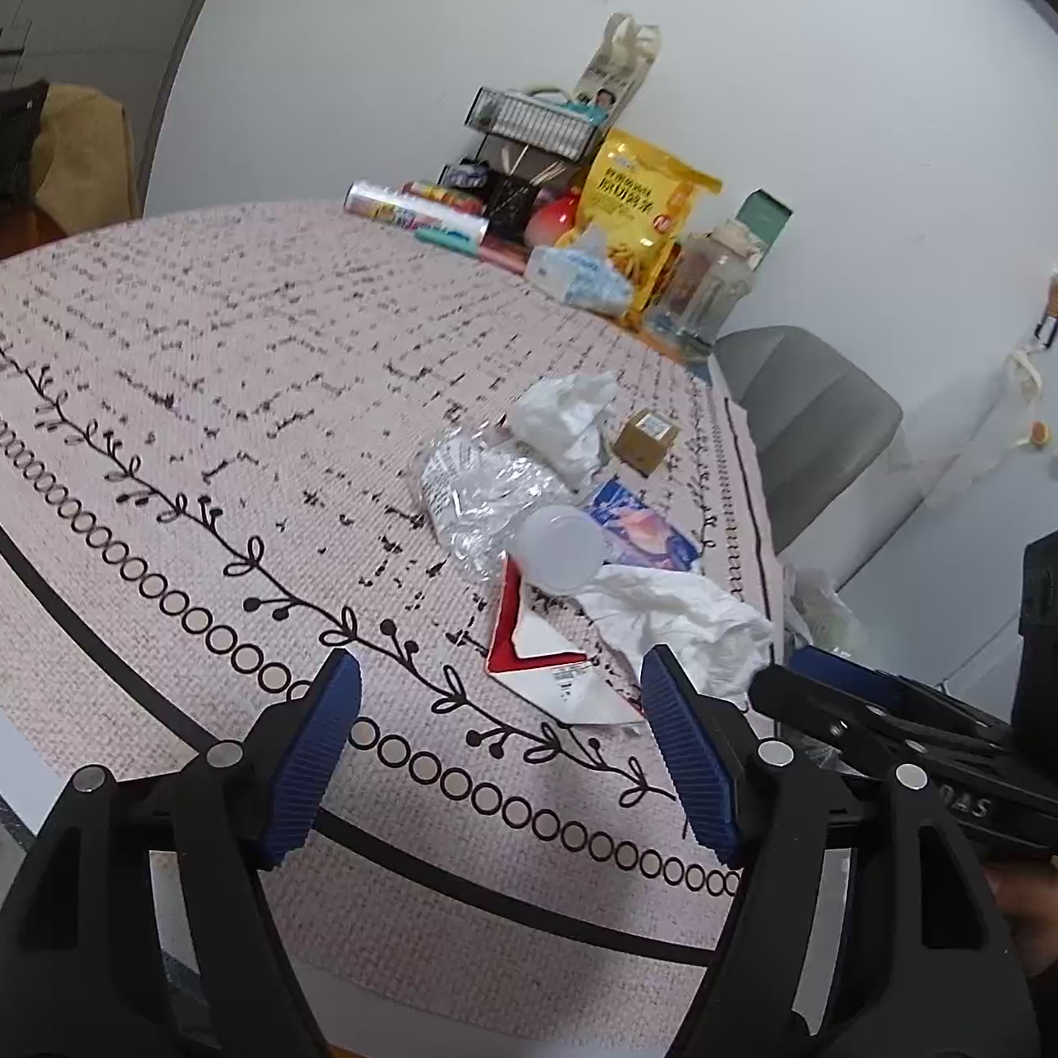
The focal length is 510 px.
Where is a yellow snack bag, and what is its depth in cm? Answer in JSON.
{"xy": [642, 190], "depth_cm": 65.9}
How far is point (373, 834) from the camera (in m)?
0.120
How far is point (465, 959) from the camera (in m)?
0.100
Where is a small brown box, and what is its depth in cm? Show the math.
Position in the image: (646, 438)
Edges: (624, 427), (666, 453)
Size in pixels = √((666 - 624)² + (453 - 427)²) = 49 px
Real size ≈ 3.3 cm
Distance from the camera = focal length · real size / size in pixels = 510 · 3.3 / 49 = 34.3 cm
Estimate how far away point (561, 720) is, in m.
0.172
